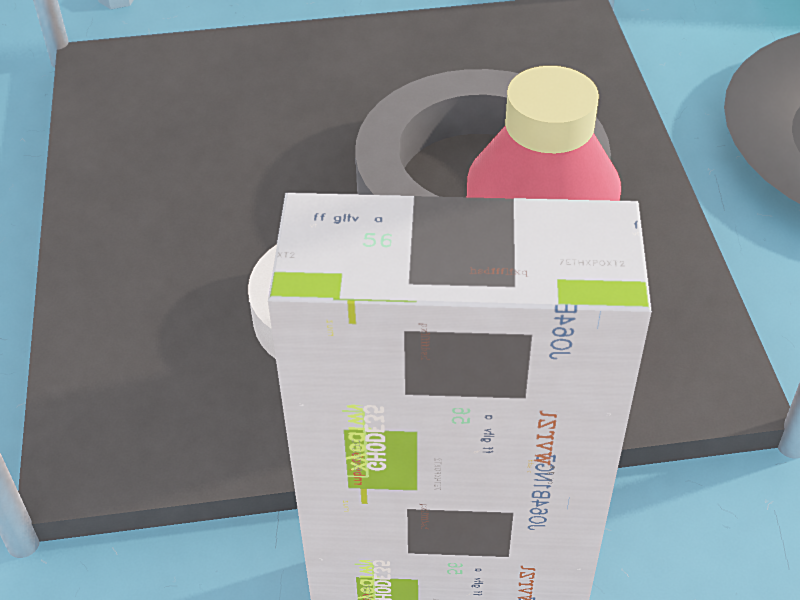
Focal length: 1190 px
distance camera to the box at pixel (456, 388)	12.0 inches
foreground pick, point (695, 184) vs point (115, 457)	point (115, 457)
point (230, 134) depth value	23.1 inches
direct distance point (618, 197)–the box at pixel (456, 388)	5.6 inches
sensor-to-point (618, 197) distance	16.5 inches
range to point (735, 330)	19.6 inches
